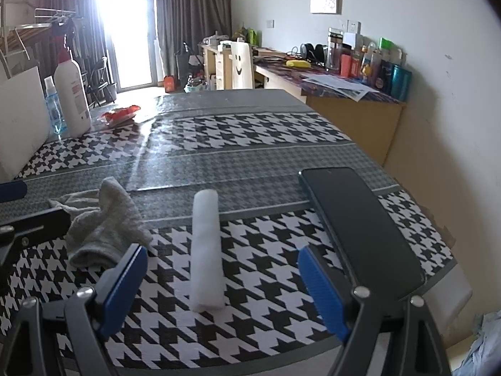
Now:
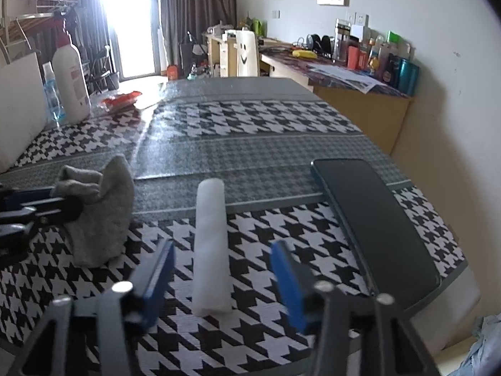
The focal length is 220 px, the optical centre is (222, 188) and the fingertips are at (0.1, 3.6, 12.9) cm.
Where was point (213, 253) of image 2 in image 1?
[208, 257]
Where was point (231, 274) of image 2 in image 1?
[224, 275]
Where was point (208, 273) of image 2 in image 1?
[203, 274]
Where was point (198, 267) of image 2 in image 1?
[194, 269]
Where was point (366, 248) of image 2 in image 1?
[349, 250]
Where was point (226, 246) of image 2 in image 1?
[220, 250]
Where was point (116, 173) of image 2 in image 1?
[110, 190]
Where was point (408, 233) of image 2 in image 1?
[393, 235]
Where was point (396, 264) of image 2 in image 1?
[380, 264]
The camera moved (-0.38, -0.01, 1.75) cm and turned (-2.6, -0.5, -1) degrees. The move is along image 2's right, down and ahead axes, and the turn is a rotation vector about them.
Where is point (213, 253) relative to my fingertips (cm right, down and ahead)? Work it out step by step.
In image 1: (208, 257)
Lens distortion: small
Corrected for the turn = (208, 257) rotated by (2.6, 0.5, 1) degrees = (209, 246)
Disparity in y = 246 - 253 = -7 px, too small to triangulate
Estimated depth ≈ 13.5 cm
Right of the camera ≈ -0.5 cm
Down from the camera ≈ 4.2 cm
From the fingertips = (right, down, depth) - fingertips = (-0.5, 4.2, 13.5) - (0.1, 3.6, 12.9) = (-0.6, 0.6, 0.6) cm
Is that point where the fingertips would close? yes
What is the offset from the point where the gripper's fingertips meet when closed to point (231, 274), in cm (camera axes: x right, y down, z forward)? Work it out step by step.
In image 1: (224, 275)
Lens distortion: small
Corrected for the turn = (224, 275) rotated by (2.6, 0.5, 1) degrees = (224, 264)
Disparity in y = 264 - 274 = -10 px
Pixels from centre = 264 - 188 = 76 px
Depth = (focal length × move down - pixels from centre × move ahead) / disparity = (220 × (-0.01) - 76 × 1.75) / (-10) = (-2.2 - 133) / (-10) = -135.2 / (-10) = 13.5 cm
Right of the camera ≈ 0.6 cm
Down from the camera ≈ 5.6 cm
From the fingertips = (right, down, depth) - fingertips = (0.6, 5.6, 13.5) - (0.1, 3.6, 12.9) = (0.5, 2.0, 0.6) cm
Is that point where the fingertips would close? no
